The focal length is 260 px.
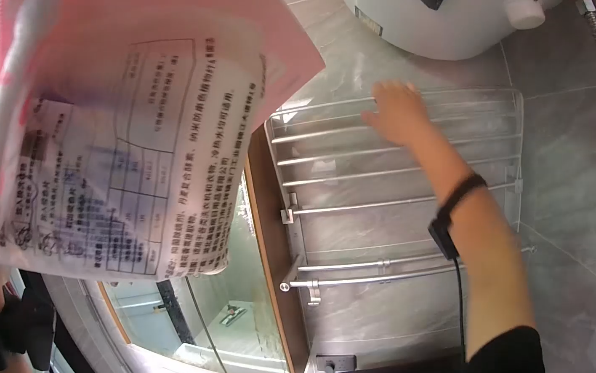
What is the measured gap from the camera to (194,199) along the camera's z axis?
11.5 centimetres

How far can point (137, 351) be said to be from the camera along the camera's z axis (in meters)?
0.941

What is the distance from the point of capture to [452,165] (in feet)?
0.966

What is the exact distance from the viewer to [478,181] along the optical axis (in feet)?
0.937

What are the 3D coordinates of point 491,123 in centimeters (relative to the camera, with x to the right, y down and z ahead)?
(42.8, -13.3, 44.0)

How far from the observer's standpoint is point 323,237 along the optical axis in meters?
0.592

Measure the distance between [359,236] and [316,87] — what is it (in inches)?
13.80

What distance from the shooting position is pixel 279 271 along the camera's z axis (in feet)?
1.688

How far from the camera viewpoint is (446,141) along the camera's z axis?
1.018ft

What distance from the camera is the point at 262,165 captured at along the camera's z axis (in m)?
0.478

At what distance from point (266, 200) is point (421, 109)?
12.71 inches

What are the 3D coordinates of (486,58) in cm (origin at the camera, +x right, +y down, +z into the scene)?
(40.8, -26.8, 39.3)

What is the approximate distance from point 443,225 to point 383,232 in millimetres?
260

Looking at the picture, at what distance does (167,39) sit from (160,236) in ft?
0.303

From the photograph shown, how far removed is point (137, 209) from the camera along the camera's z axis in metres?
0.102

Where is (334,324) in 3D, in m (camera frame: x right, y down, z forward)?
(0.103, 0.380, 0.633)
